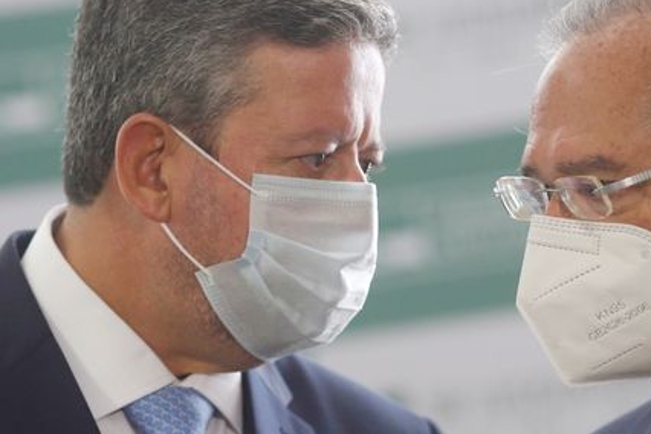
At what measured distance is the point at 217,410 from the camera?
8.20 ft

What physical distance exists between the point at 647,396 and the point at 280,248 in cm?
188

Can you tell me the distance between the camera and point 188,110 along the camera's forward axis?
2454 mm

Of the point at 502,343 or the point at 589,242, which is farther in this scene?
the point at 502,343

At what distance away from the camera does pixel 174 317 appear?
95.6 inches

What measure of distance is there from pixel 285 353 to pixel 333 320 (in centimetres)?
9

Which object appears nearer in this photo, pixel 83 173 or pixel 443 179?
pixel 83 173

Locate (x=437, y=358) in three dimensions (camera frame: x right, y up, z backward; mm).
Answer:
(301, -379, -4181)

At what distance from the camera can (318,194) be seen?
7.97ft

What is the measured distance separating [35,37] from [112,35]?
2097 millimetres

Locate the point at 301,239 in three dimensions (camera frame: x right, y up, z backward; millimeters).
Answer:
(-36, -34, -2424)

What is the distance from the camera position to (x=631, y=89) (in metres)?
2.26

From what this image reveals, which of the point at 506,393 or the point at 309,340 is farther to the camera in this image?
the point at 506,393

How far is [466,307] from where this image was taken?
4.18 meters

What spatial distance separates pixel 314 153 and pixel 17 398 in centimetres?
57

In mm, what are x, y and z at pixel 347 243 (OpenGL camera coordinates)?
(35, -42, -2471)

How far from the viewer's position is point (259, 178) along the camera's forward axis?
7.91 feet

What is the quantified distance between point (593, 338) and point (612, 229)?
17cm

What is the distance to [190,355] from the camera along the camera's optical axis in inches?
97.3

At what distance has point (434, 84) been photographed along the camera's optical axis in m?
4.23

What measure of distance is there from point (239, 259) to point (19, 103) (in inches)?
88.4
